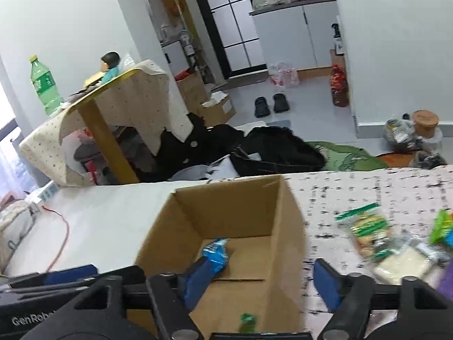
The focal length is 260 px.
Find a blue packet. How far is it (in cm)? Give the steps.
Position in the image: (215, 252)
Edge pixels: (211, 242), (226, 264)
Apparent span = √((226 - 211)² + (264 - 242)²) = 27 px
True span ≈ 3.5 cm
Depth = focal length × true span / apparent span = 260 × 3.5 / 27 = 33.7 cm
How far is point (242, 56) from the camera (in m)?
2.771
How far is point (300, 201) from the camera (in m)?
0.385
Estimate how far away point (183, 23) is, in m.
2.446
